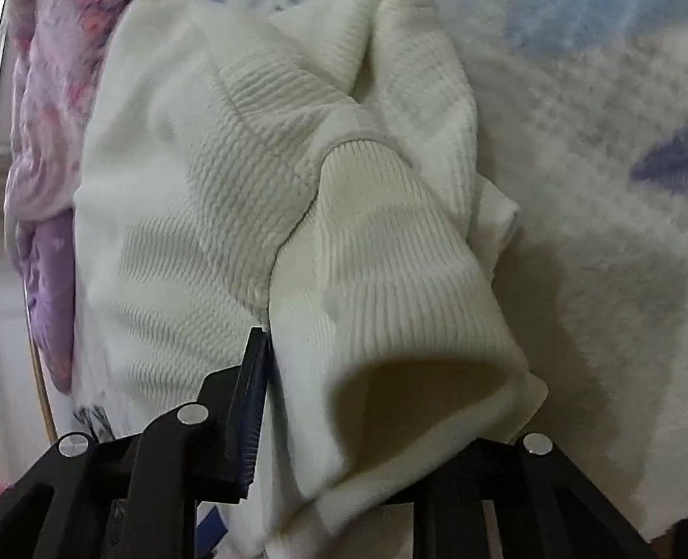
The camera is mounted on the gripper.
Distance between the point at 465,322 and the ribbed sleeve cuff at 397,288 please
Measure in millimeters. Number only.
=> 16
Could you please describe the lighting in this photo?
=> Rather dim and uneven.
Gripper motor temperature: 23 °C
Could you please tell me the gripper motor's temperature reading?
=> The gripper motor temperature reads 23 °C.
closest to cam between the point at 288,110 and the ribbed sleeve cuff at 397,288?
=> ribbed sleeve cuff at 397,288
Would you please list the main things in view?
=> In view are a cream ribbed garment, black gripper jaws, a pale patterned bedcover or blanket, and some pink and purple fabric.
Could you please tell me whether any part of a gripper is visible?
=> Yes, black gripper jaws are visible.
